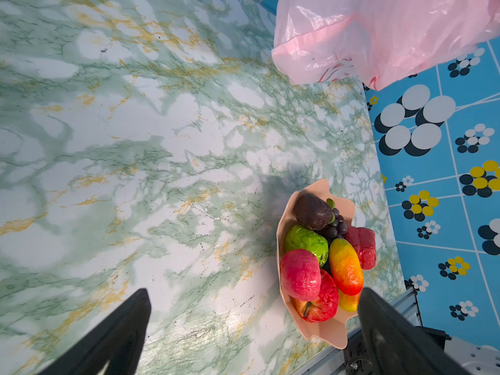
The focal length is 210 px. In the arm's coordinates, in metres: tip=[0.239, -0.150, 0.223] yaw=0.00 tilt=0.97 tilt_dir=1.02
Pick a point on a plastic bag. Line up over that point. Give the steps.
Plastic bag: pixel (380, 40)
Spot straight below the gripper: (142, 270)
Error right in the picture ≈ 0.105 m
Error up in the picture ≈ 0.175 m
Picture right, in the arm's axes = (cos(yaw), sin(yaw)) = (cos(0.00), sin(0.00)) = (1.000, 0.000)
Picture up, in the arm's axes = (-sin(yaw), cos(yaw)) = (0.000, 1.000)
Move = error right × picture right + error up × picture up = 0.105 × (1.000, 0.000) + 0.175 × (0.000, 1.000) = (0.105, 0.175) m
New position = tip + move = (0.239, -0.150) + (0.105, 0.175) = (0.344, 0.025) m
Length of the move = √(0.105² + 0.175²) = 0.204 m
Lined up before the move (within 0.02 m)? 0.204 ≥ 0.02, so no
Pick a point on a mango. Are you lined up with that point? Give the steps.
Mango: pixel (346, 271)
Spot straight below the gripper: (142, 270)
Error right in the picture ≈ 0.269 m
Error up in the picture ≈ -0.010 m
Picture right, in the arm's axes = (cos(yaw), sin(yaw)) = (cos(0.00), sin(0.00)) = (1.000, 0.000)
Picture up, in the arm's axes = (-sin(yaw), cos(yaw)) = (0.000, 1.000)
Move = error right × picture right + error up × picture up = 0.269 × (1.000, 0.000) + (-0.010) × (0.000, 1.000) = (0.269, -0.010) m
New position = tip + move = (0.239, -0.150) + (0.269, -0.010) = (0.508, -0.160) m
Length of the move = √(0.269² + (-0.010)²) = 0.269 m
Lined up (within 0.02 m)? 0.269 ≥ 0.02, so no
